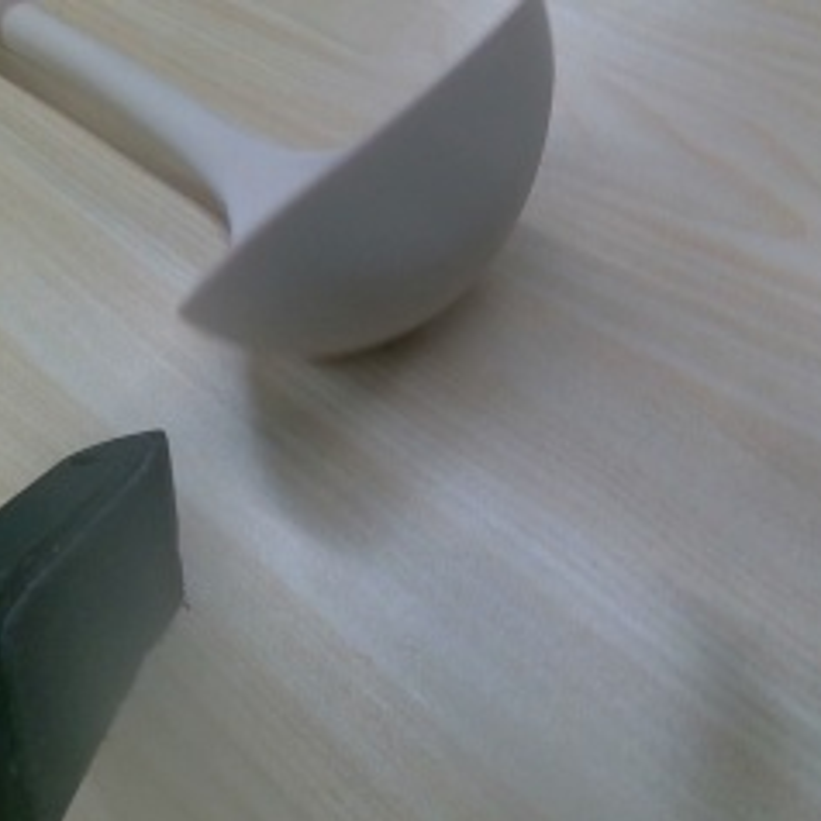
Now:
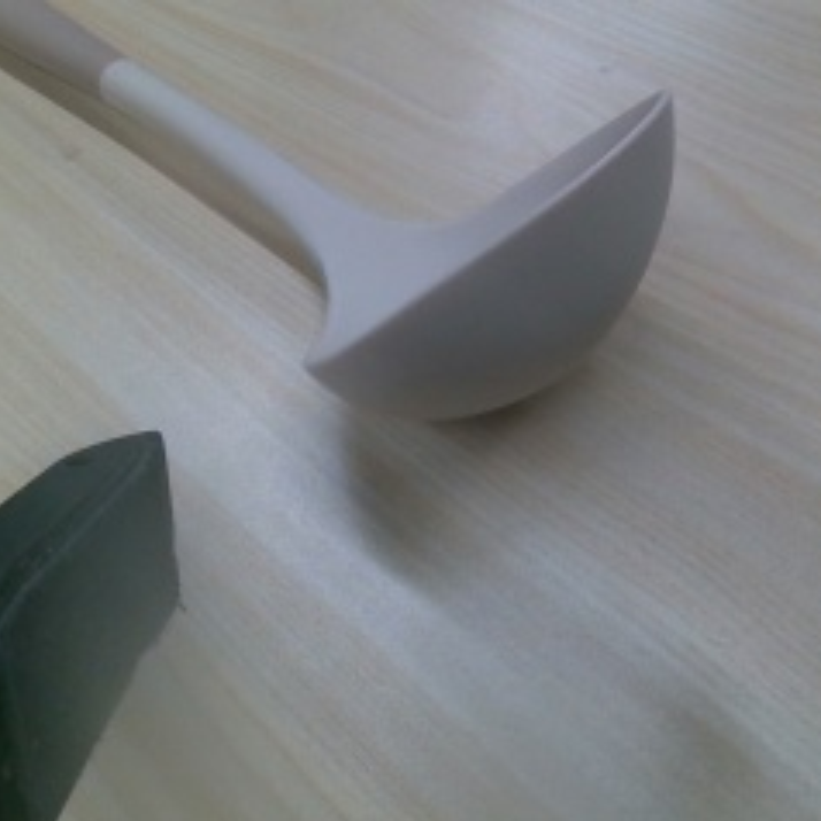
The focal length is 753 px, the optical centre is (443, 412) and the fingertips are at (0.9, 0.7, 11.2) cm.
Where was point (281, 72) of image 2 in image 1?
[194, 13]
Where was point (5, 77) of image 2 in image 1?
out of view
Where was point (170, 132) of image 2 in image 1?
[77, 77]
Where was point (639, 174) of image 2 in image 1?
[513, 73]
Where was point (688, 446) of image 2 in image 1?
[598, 365]
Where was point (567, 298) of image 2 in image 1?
[445, 203]
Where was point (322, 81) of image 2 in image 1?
[238, 20]
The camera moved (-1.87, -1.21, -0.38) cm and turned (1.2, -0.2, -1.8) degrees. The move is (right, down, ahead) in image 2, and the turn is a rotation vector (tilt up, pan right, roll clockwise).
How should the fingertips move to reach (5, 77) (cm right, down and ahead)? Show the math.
In image 1: out of view, so can't triangulate
Estimated depth ≈ 24.0 cm
Right of the camera ≈ -14.1 cm
Down from the camera ≈ -10.8 cm
From the fingertips = (right, down, depth) − fingertips = (-14.1, -10.8, 24.0) − (0.9, 0.7, 11.2) = (-15.0, -11.5, 12.8) cm
Between the fingers? no
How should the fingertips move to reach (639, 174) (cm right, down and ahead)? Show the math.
In image 1: (513, 73)
Lens distortion: small
With the camera's turn undone = (513, 73) rotated by (-1.2, 0.2, 1.8) degrees = (525, 94)
Parallax in x = 525 − 639 = -114 px
Pixels from centre = 525 − 443 = 82 px
Depth = (focal length × move right − pixels from centre × move ahead) / parallax = (753 × (-1.87) − 82 × (-0.38)) / (-114) = (-1408.11 − (-31.16)) / (-114) = -1376.95 / (-114) = 12.1 cm
Right of the camera = (x − centre x) × depth / focal length = (639 − 443) × 12.1 / 753 = 3.1 cm
Down from the camera = (y − centre y) × depth / focal length = (174 − 412) × 12.1 / 753 = -3.8 cm
From the fingertips = (right, down, depth) − fingertips = (3.1, -3.8, 12.1) − (0.9, 0.7, 11.2) = (2.2, -4.5, 0.9) cm
Between the fingers? no
